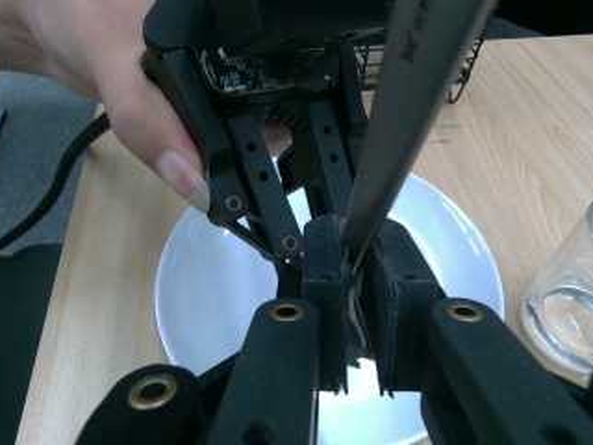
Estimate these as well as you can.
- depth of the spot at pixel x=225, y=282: 251 millimetres
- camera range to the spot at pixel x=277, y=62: 141 millimetres
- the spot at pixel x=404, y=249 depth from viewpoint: 88 millimetres
